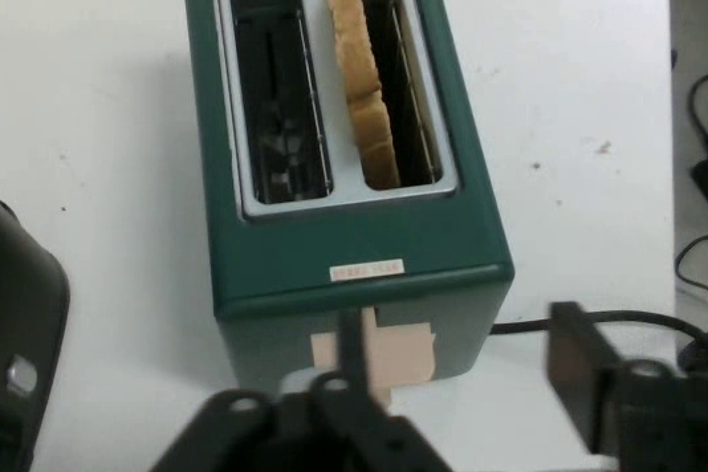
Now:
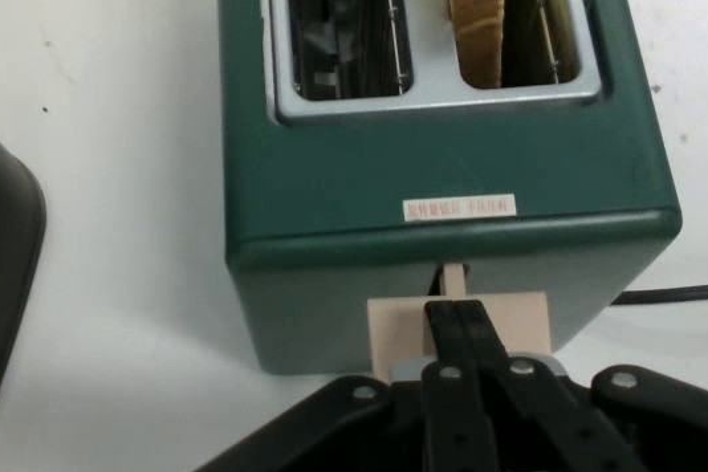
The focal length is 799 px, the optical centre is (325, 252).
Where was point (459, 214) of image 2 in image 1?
[367, 274]
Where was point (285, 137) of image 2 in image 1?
[250, 229]
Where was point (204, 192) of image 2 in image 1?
[192, 266]
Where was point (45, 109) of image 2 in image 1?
[64, 208]
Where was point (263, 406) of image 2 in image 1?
hidden
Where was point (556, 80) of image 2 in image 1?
[432, 179]
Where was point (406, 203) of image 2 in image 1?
[331, 269]
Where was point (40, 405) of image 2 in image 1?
[72, 439]
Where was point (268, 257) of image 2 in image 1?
[243, 310]
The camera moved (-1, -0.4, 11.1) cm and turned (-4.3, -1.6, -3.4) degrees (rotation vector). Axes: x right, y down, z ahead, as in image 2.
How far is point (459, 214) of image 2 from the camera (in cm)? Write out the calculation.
Match in image 1: (367, 274)
Lens distortion: small
Corrected for the turn = (367, 274) rotated by (4.3, 1.6, 3.4) degrees = (390, 217)
Parallax in x = 390 - 459 = -69 px
Pixels from centre = 390 - 325 = 65 px
Depth = (focal length × move right - pixels from centre × move ahead) / parallax = (799 × (-1) - 65 × 11.1) / (-69) = (-799 - 721.5) / (-69) = -1520.5 / (-69) = 22.0 cm
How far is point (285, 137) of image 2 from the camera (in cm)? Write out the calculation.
Match in image 1: (250, 229)
Lens distortion: small
Corrected for the turn = (250, 229) rotated by (4.3, 1.6, 3.4) degrees = (275, 165)
Parallax in y = 165 - 137 = 28 px
Pixels from centre = 165 - 252 = -87 px
Depth = (focal length × move down - pixels from centre × move ahead) / parallax = (799 × (-0.4) - (-87) × 11.1) / 28 = (-319.6 - (-965.7)) / 28 = 646.1 / 28 = 23.1 cm
